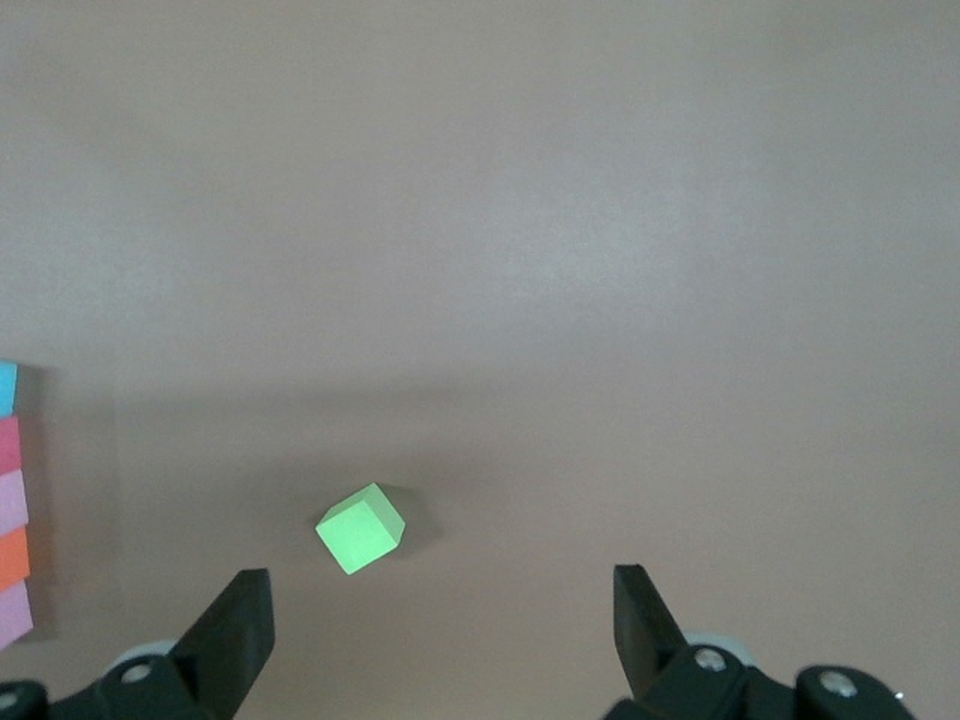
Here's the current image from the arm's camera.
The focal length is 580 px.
1. Q: lateral offset of the green cube near (360, 527) from the end effector's fingertips.
Options: left 10.7 cm | right 10.7 cm
left 10.7 cm
2. Distance from the jaw tips to the green cube near (360, 527) along the approach axis?
Options: 39.6 cm | 23.4 cm | 114.2 cm | 67.3 cm
39.6 cm
